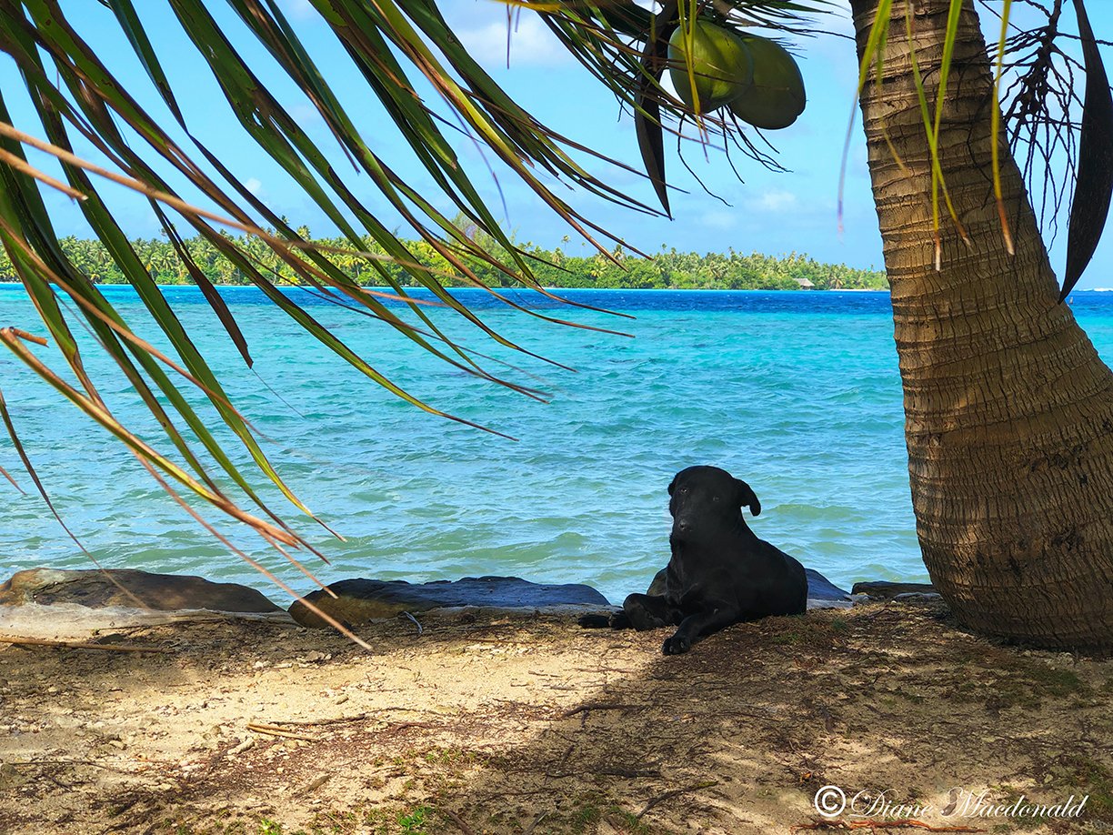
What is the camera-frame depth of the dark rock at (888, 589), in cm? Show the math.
Edge pixels: (851, 590), (937, 590)
True size parallel to the image plane ~ 33.4 cm
Size in the image = 937 - 851 = 86 px
Focal length ~ 980 px
Depth = focal length * true size / size in the image = 980 * 33.4 / 86 = 380.6 cm
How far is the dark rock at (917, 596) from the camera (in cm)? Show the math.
Edge pixels: (893, 598), (941, 596)
True size parallel to the image plane ~ 17.0 cm
Size in the image = sqrt((941 - 893)**2 + (598 - 596)**2) = 48 px
Depth = focal length * true size / size in the image = 980 * 17.0 / 48 = 347.1 cm
